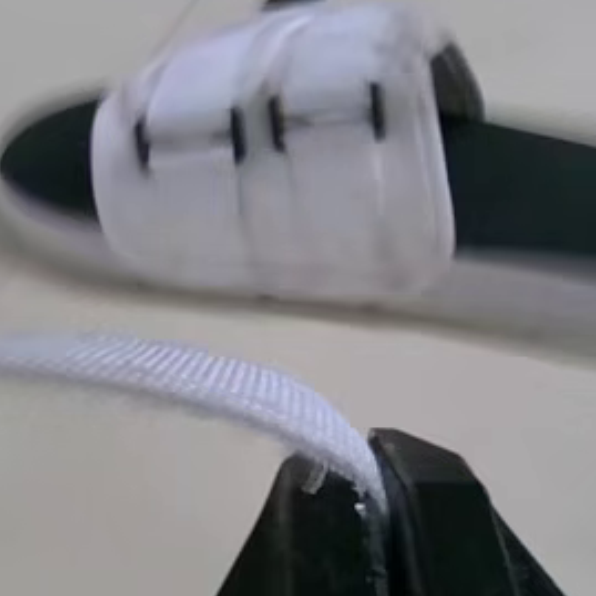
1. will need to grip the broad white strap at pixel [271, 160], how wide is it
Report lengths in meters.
0.107 m, roughly.
